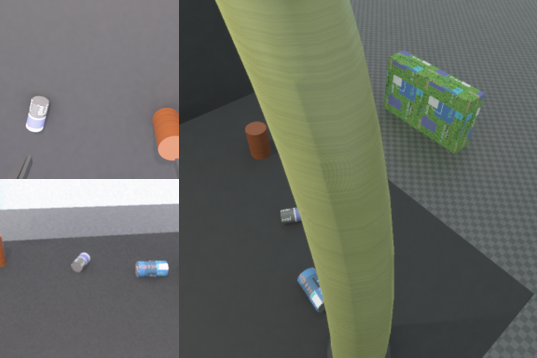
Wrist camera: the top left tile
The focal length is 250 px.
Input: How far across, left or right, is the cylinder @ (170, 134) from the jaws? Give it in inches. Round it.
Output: For the cylinder @ (170, 134): 3 in right.
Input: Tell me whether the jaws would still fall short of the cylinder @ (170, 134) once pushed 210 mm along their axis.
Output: No.
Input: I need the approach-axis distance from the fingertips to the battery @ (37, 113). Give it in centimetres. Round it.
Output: 21 cm ahead.
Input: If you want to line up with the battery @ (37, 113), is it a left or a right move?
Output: My answer: left.
